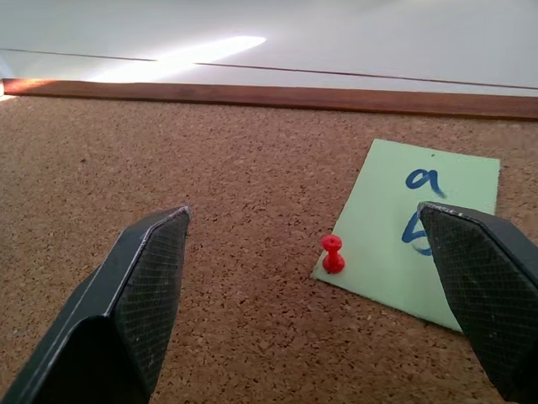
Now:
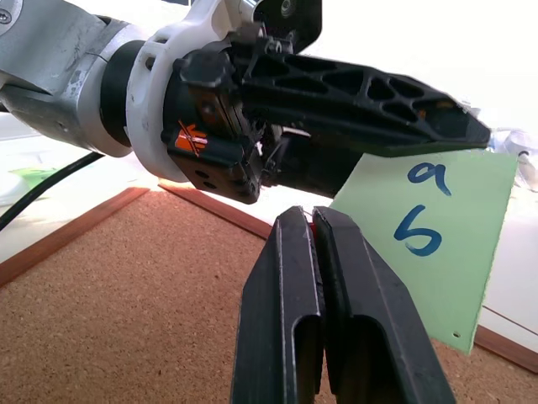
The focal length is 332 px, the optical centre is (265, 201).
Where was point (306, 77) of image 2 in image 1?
moved
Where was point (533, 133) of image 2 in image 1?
out of view
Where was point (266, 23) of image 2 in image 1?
out of view
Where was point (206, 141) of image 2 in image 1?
out of view
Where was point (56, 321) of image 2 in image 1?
out of view
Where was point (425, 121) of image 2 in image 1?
moved
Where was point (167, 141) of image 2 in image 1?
out of view
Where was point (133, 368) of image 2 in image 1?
out of view
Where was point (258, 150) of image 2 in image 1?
out of view
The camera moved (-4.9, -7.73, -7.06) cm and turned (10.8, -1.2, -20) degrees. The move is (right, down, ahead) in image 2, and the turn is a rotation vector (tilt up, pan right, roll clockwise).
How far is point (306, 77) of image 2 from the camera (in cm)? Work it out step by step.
Match in image 1: it moved, so can't triangulate
Depth by eye ≈ 10.3 cm
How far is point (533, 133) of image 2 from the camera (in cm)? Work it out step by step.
Match in image 1: out of view, so can't triangulate
Depth by eye ≈ 38.6 cm
